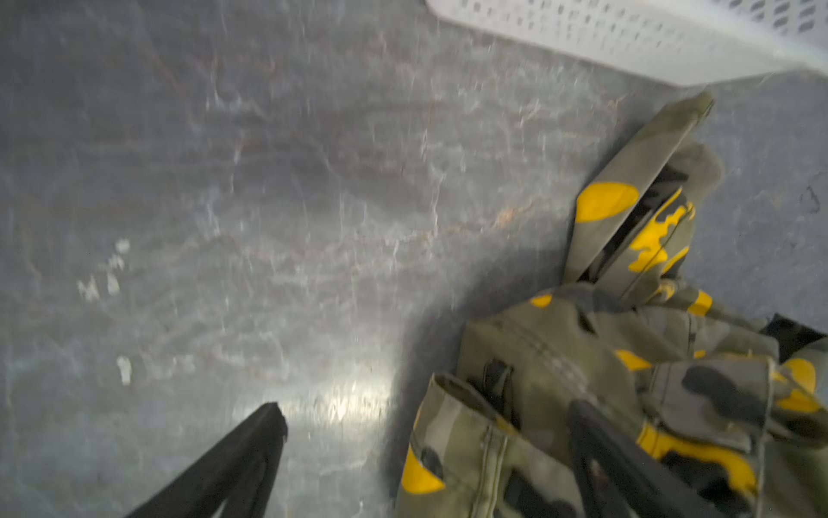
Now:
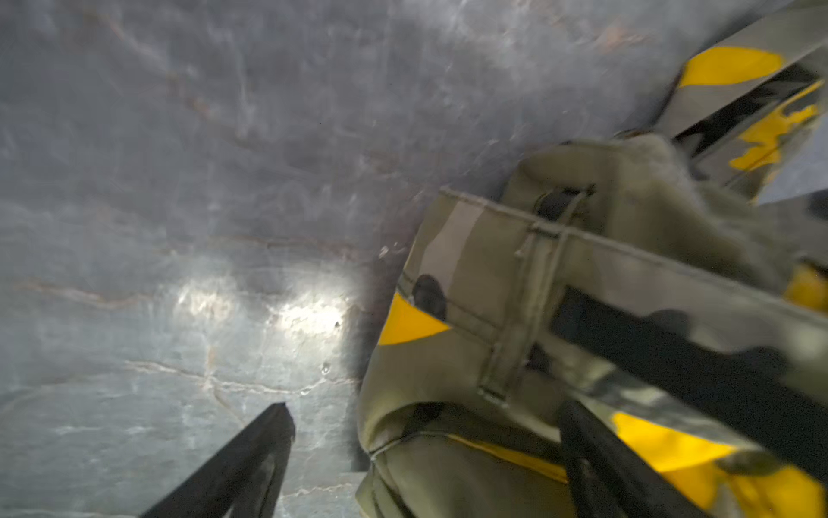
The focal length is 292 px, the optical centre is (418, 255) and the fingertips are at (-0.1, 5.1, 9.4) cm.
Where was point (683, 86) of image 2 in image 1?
[578, 220]
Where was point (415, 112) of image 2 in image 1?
[382, 322]
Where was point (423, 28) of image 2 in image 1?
[374, 277]
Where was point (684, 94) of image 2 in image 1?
[579, 224]
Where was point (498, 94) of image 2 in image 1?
[434, 287]
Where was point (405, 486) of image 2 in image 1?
out of view
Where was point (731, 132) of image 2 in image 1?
[622, 245]
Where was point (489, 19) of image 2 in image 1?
[414, 251]
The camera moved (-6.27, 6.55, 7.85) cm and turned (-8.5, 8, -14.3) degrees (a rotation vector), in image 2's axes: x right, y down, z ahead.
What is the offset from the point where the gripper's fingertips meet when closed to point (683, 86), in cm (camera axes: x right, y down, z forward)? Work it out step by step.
Match in image 1: (578, 220)
Lens distortion: small
Without the rotation = (578, 220) rotated by (8.5, -8, 14.3) degrees = (540, 213)
Parallax in x = 540 - 683 = -143 px
Pixels from centre = 540 - 418 = 122 px
Depth = (focal length × move right - pixels from centre × move ahead) / parallax = (292 × (-6.27) - 122 × 7.85) / (-143) = (-1830.84 - 957.7) / (-143) = -2788.54 / (-143) = 19.5 cm
Right of the camera ≈ 17.8 cm
Down from the camera ≈ -10.6 cm
Offset = (right, down, depth) - fingertips = (17.8, -10.6, 19.5) - (-0.1, 5.1, 9.4) = (17.9, -15.7, 10.1) cm
Between the fingers? no
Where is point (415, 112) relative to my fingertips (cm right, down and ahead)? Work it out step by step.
Match in image 1: (382, 322)
Lens distortion: small, but non-square pixels can throw off triangulation
Depth ≈ 13.7 cm
Right of the camera ≈ -0.1 cm
Down from the camera ≈ -6.3 cm
Offset = (right, down, depth) - fingertips = (-0.1, -6.3, 13.7) - (-0.1, 5.1, 9.4) = (0.0, -11.4, 4.3) cm
Between the fingers? no
